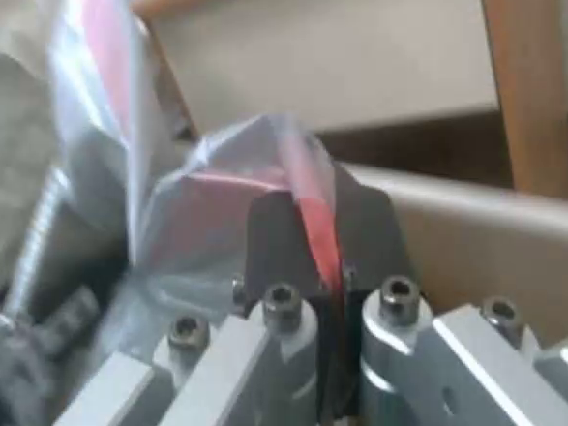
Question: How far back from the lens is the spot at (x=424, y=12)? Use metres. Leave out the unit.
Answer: 0.40

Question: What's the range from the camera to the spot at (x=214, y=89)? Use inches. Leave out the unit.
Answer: 22

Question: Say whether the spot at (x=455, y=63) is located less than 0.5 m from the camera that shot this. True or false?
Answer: True

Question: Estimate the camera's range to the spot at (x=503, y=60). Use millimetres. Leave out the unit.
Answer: 395

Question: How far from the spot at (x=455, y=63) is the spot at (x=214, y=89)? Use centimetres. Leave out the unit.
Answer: 28

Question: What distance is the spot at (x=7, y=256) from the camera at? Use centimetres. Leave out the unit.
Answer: 45

